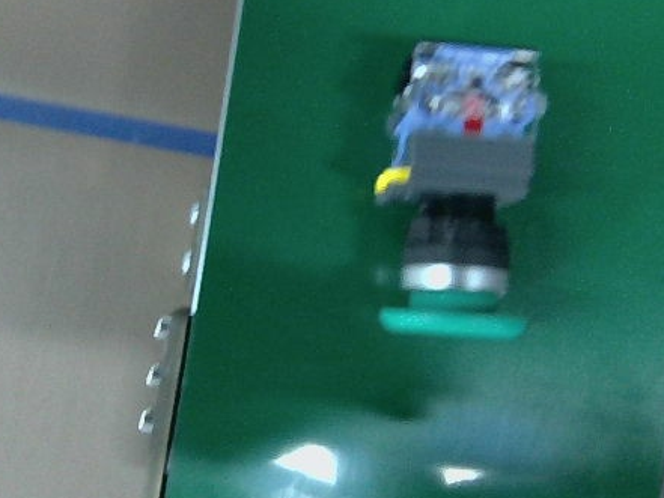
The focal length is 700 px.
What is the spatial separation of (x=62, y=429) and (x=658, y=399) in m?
0.212

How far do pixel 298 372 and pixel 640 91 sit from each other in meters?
0.132

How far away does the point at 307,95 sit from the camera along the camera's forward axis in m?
0.200

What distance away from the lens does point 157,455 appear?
0.652 feet

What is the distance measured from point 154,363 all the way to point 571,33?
18.7 centimetres

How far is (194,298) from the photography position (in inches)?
7.79

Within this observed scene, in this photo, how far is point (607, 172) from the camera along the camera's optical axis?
0.687 ft

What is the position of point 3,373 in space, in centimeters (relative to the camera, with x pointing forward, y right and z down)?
(26.4, -12.6, 4.8)

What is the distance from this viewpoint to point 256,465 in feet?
0.652

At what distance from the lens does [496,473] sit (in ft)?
0.676

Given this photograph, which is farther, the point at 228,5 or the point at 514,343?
the point at 228,5

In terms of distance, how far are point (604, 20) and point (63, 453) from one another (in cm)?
24.3

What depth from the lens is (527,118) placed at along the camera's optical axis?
19.2 cm

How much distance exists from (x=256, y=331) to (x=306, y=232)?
0.032 m

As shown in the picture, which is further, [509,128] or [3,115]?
[3,115]

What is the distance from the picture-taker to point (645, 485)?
0.210 meters

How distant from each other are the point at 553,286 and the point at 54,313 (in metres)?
0.182

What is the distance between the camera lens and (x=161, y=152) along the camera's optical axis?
0.887 ft

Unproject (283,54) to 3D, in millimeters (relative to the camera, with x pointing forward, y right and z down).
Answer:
(200, -14, -55)

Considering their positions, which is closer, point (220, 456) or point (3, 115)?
point (220, 456)

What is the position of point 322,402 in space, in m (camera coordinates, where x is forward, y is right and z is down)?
(0.201, -0.003, 0.045)
